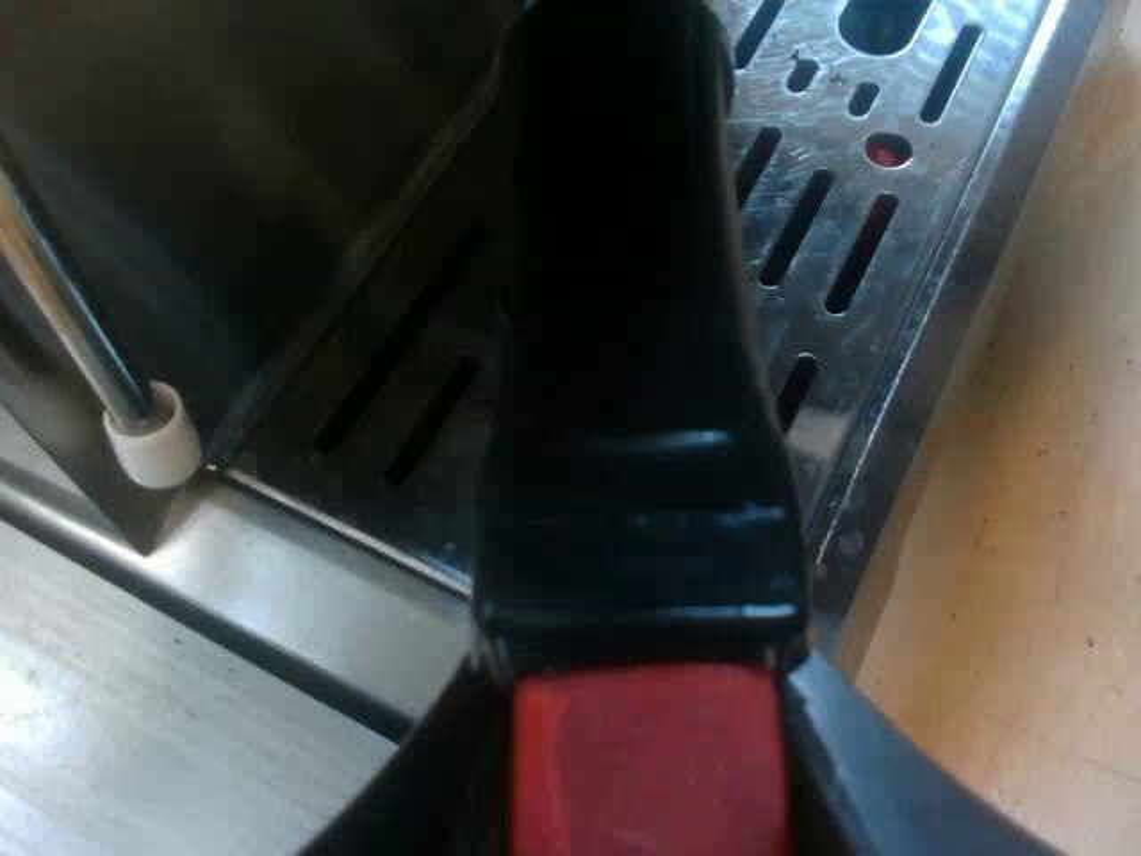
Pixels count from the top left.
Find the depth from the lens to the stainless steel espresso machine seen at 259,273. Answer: Depth: 204mm.
